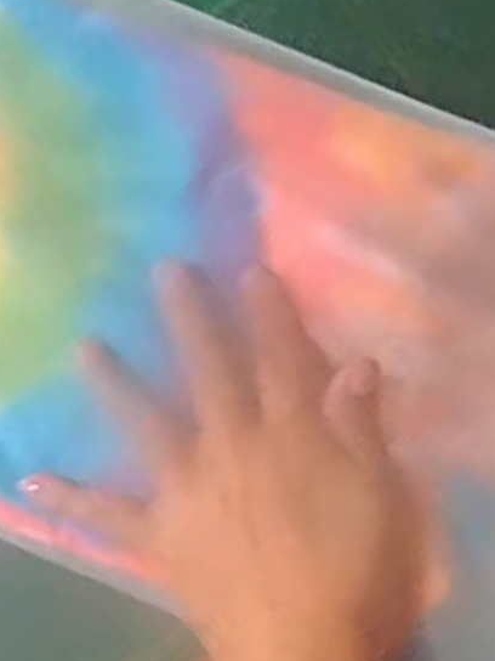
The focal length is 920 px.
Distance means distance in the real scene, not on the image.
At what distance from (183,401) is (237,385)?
0.021 m

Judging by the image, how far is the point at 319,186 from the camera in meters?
0.388

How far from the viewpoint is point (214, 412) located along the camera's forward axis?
34.5cm

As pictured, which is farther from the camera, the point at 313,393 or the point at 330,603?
the point at 313,393

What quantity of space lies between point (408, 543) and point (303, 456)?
1.95 inches

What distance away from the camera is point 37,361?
1.221ft

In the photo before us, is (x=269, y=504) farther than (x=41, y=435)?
No

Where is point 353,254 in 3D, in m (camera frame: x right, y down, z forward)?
(0.043, -0.030, 0.375)

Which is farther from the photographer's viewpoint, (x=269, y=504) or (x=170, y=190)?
(x=170, y=190)

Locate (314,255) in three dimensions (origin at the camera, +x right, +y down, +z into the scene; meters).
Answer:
(0.027, -0.030, 0.376)

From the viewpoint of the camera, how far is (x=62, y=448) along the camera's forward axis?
36.5 cm

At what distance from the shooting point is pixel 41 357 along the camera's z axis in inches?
14.65

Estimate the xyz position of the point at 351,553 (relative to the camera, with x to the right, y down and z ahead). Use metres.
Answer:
(0.036, 0.078, 0.317)

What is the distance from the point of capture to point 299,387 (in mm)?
352

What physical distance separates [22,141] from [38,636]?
219 mm

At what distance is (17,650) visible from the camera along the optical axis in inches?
16.16

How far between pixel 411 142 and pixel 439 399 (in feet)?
0.383

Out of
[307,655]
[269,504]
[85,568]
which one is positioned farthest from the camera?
[85,568]

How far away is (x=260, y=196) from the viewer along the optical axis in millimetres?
387

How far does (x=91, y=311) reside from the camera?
14.65 inches

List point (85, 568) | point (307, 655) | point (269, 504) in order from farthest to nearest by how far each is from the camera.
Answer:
point (85, 568) > point (269, 504) > point (307, 655)

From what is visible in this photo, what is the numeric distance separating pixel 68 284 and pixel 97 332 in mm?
25

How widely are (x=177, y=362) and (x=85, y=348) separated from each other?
38 mm
